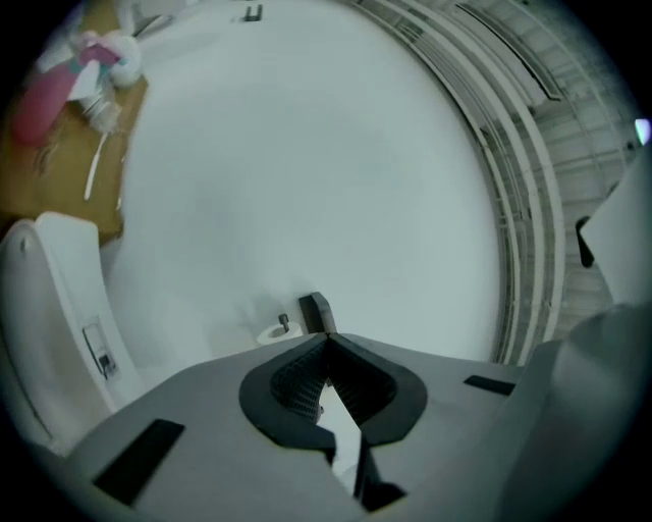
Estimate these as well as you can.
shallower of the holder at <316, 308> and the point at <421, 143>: the holder at <316, 308>
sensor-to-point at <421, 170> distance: 0.51 m
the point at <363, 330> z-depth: 0.41 m
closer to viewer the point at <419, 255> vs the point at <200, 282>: the point at <200, 282>
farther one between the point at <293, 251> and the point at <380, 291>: the point at <380, 291>
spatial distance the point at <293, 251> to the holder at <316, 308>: 0.14 m
